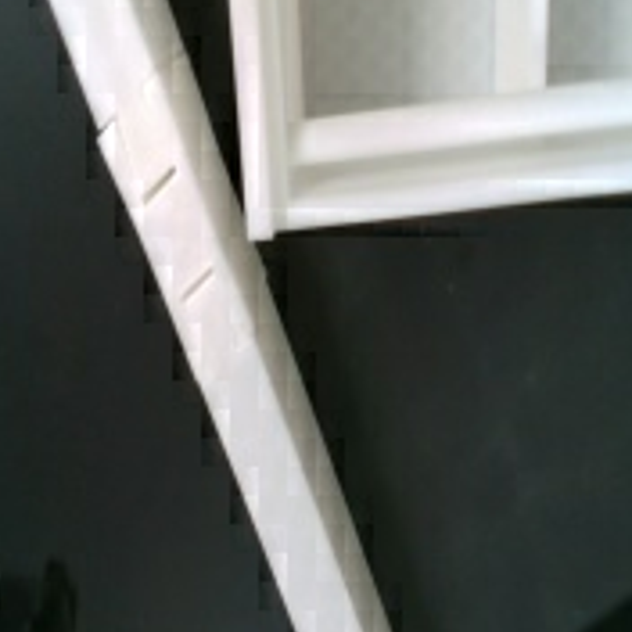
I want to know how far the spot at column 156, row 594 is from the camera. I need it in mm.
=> 212 mm.
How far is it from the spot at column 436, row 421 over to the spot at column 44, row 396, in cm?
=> 13.5 cm.
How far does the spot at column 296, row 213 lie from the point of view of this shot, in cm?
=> 13.4 cm.
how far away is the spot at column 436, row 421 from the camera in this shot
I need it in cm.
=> 19.8 cm.
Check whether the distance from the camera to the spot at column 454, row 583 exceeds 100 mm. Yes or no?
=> Yes.
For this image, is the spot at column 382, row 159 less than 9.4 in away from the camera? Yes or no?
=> Yes.
